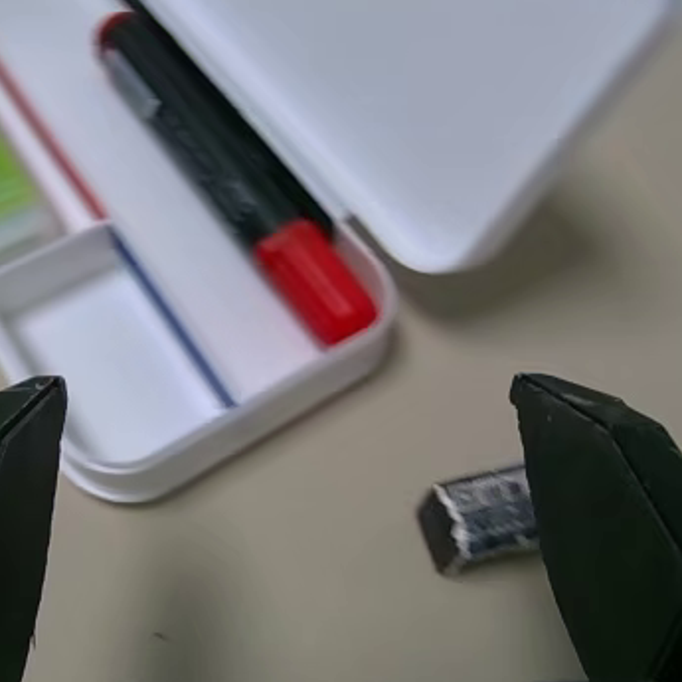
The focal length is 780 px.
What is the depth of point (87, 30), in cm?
23.7
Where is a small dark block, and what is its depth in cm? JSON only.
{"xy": [495, 514], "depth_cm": 15.8}
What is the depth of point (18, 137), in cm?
21.5
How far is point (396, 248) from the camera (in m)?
0.179
